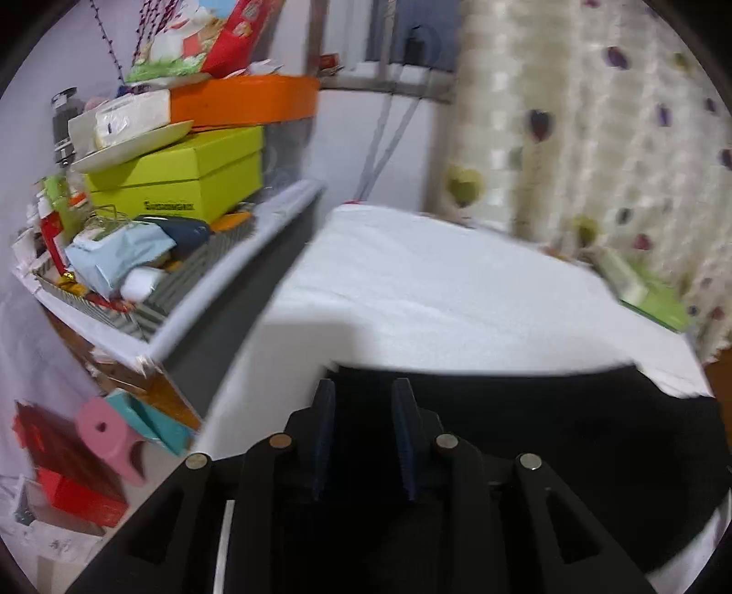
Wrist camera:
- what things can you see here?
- a black cloth, a white covered surface, a curtain, stacked boxes, a tray full of odds and ends, bottles, a red bag and a black gripper.
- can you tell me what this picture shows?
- a robot gripper reaches over a dark cloth spread on a white surface, with a cluttered shelf to the left and a patterned curtain behind.
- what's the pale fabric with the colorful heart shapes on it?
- a curtain
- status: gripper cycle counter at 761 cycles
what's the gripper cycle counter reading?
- 761 cycles
- For the log: distance between the spot at <297, 128> and the spot @ <571, 433>?
- ~0.556m
